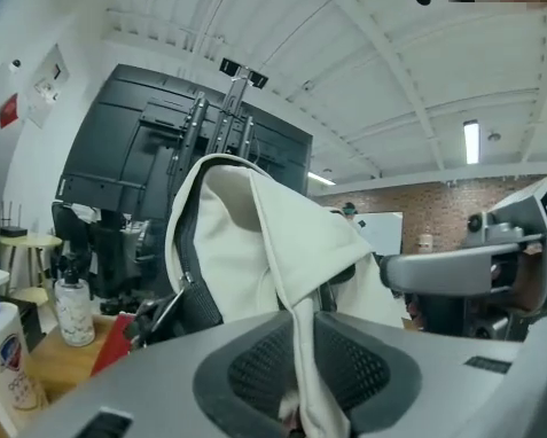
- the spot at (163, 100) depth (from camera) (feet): 2.2
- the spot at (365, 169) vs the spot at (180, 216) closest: spot at (180, 216)
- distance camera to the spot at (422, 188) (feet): 10.1
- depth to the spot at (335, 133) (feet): 9.8
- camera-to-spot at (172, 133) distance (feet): 2.1
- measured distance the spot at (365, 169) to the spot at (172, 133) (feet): 13.9
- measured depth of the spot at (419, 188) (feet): 10.3
